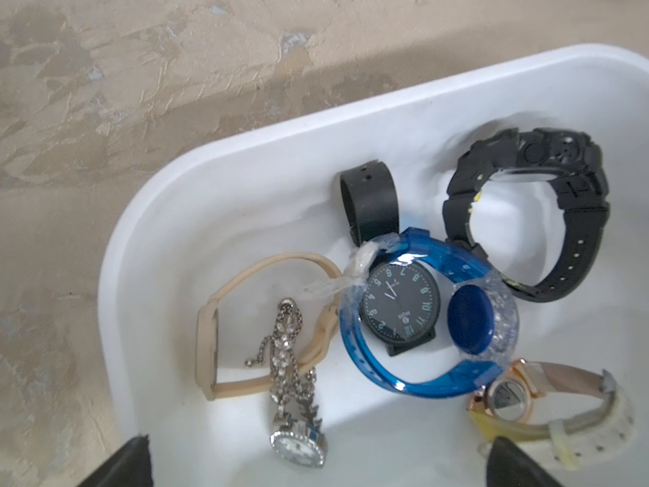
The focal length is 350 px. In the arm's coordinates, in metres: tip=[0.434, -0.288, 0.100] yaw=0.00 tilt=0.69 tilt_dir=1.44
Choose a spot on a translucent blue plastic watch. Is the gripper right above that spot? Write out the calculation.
Translucent blue plastic watch: at (484, 323)
Spot straight below the gripper: (306, 408)
Error right in the picture ≈ 0.077 m
Error up in the picture ≈ 0.034 m
Picture right, in the arm's axes = (cos(yaw), sin(yaw)) = (cos(0.00), sin(0.00)) = (1.000, 0.000)
Picture up, in the arm's axes = (-sin(yaw), cos(yaw)) = (0.000, 1.000)
Move = error right · picture right + error up · picture up = 0.077 · (1.000, 0.000) + 0.034 · (0.000, 1.000) = (0.077, 0.034) m
Target = tip + move = (0.434, -0.288) + (0.077, 0.034) = (0.511, -0.254) m
Length of the move = √(0.077² + 0.034²) = 0.084 m
Lined up (within 0.02 m)? 0.084 ≥ 0.02, so no
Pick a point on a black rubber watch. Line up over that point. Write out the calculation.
Black rubber watch: at (556, 153)
Spot straight below the gripper: (306, 408)
Error right in the picture ≈ 0.102 m
Error up in the picture ≈ 0.099 m
Picture right, in the arm's axes = (cos(yaw), sin(yaw)) = (cos(0.00), sin(0.00)) = (1.000, 0.000)
Picture up, in the arm's axes = (-sin(yaw), cos(yaw)) = (0.000, 1.000)
Move = error right · picture right + error up · picture up = 0.102 · (1.000, 0.000) + 0.099 · (0.000, 1.000) = (0.102, 0.099) m
Target = tip + move = (0.434, -0.288) + (0.102, 0.099) = (0.536, -0.189) m
Length of the move = √(0.102² + 0.099²) = 0.142 m
Lined up before the move (within 0.02 m)? 0.142 ≥ 0.02, so no
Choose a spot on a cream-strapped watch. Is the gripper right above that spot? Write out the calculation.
Cream-strapped watch: at (573, 442)
Spot straight below the gripper: (306, 408)
Error right in the picture ≈ 0.093 m
Error up in the picture ≈ -0.006 m
Picture right, in the arm's axes = (cos(yaw), sin(yaw)) = (cos(0.00), sin(0.00)) = (1.000, 0.000)
Picture up, in the arm's axes = (-sin(yaw), cos(yaw)) = (0.000, 1.000)
Move = error right · picture right + error up · picture up = 0.093 · (1.000, 0.000) + (-0.006) · (0.000, 1.000) = (0.093, -0.006) m
Target = tip + move = (0.434, -0.288) + (0.093, -0.006) = (0.527, -0.294) m
Length of the move = √(0.093² + (-0.006)²) = 0.093 m
Lined up (within 0.02 m)? 0.093 ≥ 0.02, so no
